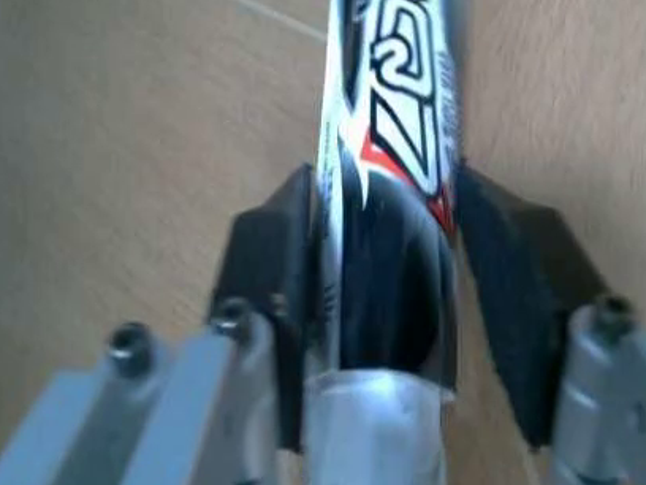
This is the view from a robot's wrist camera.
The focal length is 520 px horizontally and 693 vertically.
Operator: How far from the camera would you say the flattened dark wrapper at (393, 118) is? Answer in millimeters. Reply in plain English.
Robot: The camera depth at the flattened dark wrapper at (393, 118) is 119 millimeters.
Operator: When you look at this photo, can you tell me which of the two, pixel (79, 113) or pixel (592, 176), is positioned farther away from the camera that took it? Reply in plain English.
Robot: Given pixel (79, 113) and pixel (592, 176), the farther one from the lens is pixel (79, 113).
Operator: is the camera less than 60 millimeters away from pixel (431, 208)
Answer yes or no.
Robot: no
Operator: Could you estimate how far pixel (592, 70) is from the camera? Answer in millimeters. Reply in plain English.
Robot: The camera depth at pixel (592, 70) is 153 millimeters.
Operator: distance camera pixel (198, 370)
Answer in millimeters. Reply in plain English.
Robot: Pixel (198, 370) sits 78 millimeters from the camera.
